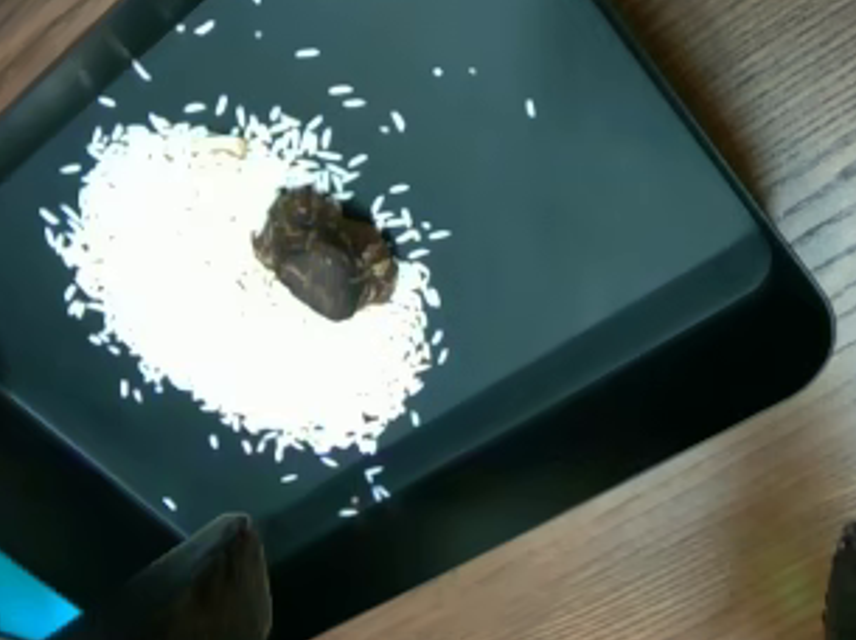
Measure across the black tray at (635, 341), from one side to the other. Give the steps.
True span ≈ 19.7 cm
Opposite edges: (76, 47), (528, 527)
Apparent span = √((528 - 76)² + (527 - 47)²) = 659 px
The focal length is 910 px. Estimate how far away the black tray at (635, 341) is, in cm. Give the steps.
Depth = focal length × true span / apparent span = 910 × 19.7 / 659 = 27.2 cm
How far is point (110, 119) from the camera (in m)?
0.265
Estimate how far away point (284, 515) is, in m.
0.341
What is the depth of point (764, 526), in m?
0.332
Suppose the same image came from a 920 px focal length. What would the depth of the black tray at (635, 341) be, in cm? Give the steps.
Depth = focal length × true span / apparent span = 920 × 19.7 / 659 = 27.5 cm
